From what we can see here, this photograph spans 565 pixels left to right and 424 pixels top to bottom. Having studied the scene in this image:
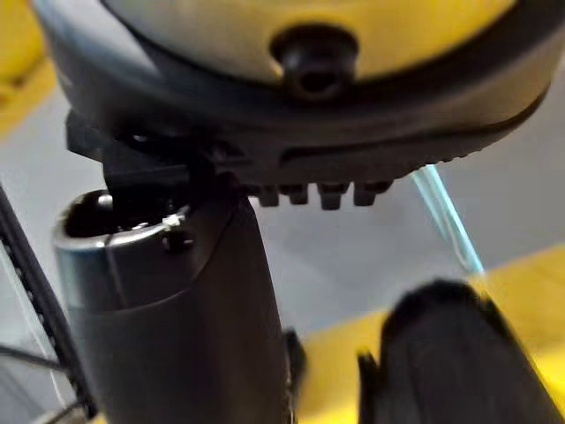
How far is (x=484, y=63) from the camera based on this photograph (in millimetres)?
50

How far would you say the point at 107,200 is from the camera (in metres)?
0.061

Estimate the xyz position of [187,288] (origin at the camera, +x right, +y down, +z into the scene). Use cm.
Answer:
(-2.0, 1.4, 5.2)

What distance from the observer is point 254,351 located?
0.065 meters

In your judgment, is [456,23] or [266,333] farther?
[266,333]

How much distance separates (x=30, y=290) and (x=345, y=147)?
0.854 m

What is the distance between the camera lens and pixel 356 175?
0.238ft

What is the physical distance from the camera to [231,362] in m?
0.060

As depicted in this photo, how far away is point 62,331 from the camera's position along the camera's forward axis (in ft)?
2.040

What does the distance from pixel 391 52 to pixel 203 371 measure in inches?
2.86

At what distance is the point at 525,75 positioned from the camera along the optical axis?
5.4 cm

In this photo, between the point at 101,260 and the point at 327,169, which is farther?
the point at 327,169

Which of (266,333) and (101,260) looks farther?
(266,333)

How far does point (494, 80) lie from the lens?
52 millimetres

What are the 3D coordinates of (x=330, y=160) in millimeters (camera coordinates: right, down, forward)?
(11, -14, 66)

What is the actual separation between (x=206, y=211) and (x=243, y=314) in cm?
2.6

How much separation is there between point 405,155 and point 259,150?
0.036m

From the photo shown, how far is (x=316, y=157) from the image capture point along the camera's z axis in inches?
2.55

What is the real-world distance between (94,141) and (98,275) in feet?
0.137

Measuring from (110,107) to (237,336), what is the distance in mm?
57

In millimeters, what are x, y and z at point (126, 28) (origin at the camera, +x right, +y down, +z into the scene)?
(-30, -35, 49)
